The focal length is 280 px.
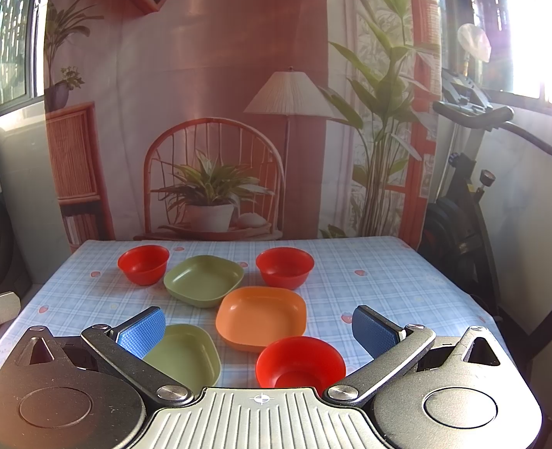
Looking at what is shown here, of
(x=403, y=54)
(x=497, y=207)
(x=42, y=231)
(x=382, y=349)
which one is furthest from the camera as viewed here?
(x=42, y=231)

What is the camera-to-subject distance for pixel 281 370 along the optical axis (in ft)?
1.215

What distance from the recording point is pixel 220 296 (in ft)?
1.625

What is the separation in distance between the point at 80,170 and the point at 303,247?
2.273 feet

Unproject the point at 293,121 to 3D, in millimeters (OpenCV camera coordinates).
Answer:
(50, -279, 750)

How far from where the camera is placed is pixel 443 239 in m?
0.917

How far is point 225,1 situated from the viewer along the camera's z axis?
1.939ft

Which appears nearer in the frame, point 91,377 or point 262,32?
point 91,377

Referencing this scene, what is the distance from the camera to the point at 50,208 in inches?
43.75

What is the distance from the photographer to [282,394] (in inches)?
2.20

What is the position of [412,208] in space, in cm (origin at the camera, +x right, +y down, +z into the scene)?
(45.2, -5.6, 88.6)

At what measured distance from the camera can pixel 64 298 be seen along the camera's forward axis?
48.5 centimetres

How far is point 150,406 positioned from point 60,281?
2.269ft

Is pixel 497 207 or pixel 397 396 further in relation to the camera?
pixel 497 207

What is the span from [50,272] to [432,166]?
1.890 m

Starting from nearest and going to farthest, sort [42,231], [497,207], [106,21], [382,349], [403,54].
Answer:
[382,349], [106,21], [403,54], [497,207], [42,231]

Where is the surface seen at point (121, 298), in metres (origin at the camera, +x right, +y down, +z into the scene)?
(-0.308, 0.147, 0.510)

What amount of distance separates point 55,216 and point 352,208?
1.340 metres

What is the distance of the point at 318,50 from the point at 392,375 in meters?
0.796

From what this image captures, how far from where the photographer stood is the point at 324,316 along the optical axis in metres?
0.496

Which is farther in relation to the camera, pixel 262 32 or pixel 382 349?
pixel 262 32

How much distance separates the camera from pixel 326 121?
760 mm

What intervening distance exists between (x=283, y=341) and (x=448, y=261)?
30.72 inches
